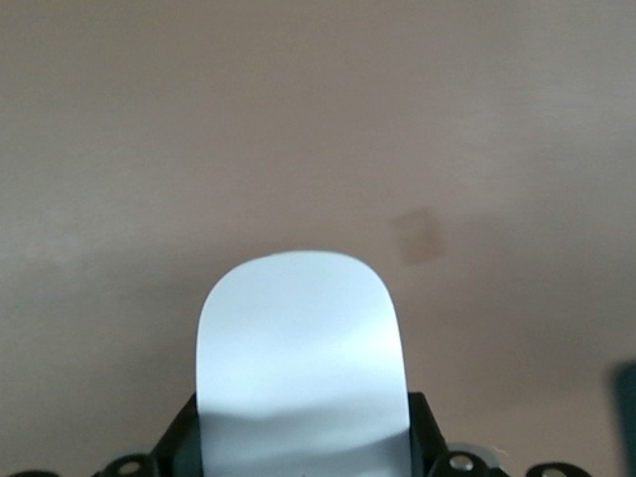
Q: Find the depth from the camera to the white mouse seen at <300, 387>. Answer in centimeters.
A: 14.0 centimeters
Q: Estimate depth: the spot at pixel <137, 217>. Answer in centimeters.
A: 29.4 centimeters
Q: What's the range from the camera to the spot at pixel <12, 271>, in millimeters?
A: 304 millimeters
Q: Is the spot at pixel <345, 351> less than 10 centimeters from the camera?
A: No
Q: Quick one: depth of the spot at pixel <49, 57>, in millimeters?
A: 290 millimeters
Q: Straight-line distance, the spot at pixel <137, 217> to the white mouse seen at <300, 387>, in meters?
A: 0.192 meters
